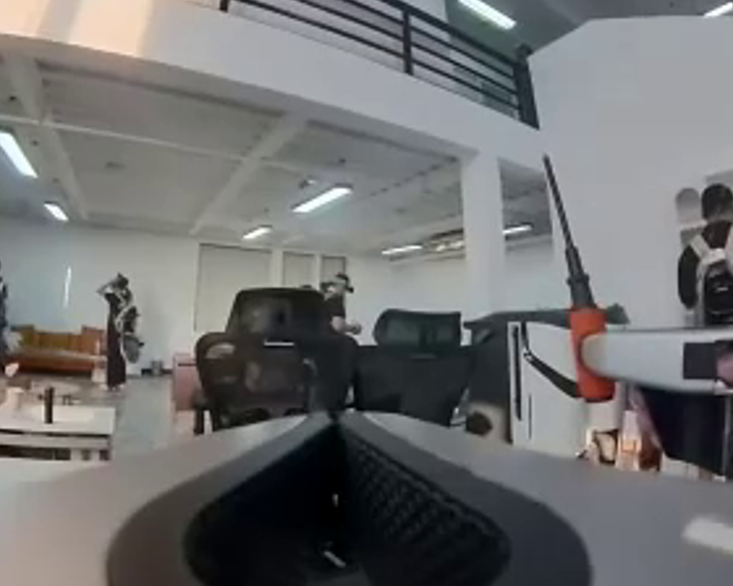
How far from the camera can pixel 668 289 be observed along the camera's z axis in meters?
2.561

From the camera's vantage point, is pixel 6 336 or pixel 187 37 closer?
pixel 187 37

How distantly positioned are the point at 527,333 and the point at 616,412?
952 mm

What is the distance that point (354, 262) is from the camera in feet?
19.120

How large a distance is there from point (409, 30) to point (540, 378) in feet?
9.454

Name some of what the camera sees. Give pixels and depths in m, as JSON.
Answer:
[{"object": "screwdriver", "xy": [577, 320], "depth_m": 0.225}]

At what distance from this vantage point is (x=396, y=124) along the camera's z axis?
2.621 m

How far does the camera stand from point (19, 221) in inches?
176.31

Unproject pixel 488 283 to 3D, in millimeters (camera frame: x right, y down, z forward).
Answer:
(932, -57, 2988)

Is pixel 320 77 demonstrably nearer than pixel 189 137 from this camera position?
Yes

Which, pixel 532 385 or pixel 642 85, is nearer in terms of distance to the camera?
pixel 532 385

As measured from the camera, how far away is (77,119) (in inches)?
105.08

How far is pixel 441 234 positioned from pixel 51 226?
5648mm

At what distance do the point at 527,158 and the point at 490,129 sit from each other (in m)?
0.547

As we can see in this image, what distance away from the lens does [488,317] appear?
2391 millimetres

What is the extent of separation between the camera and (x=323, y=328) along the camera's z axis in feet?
4.283

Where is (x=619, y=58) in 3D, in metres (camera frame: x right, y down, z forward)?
(2.316, -2.002, 2.829)

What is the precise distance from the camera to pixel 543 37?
181.49 inches
